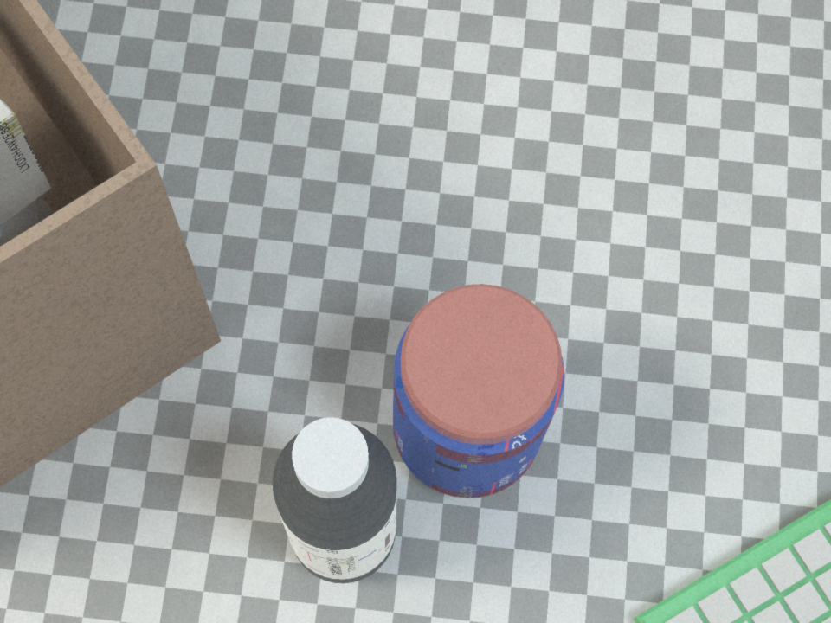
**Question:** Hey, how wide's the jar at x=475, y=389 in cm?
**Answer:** about 7.6 centimetres

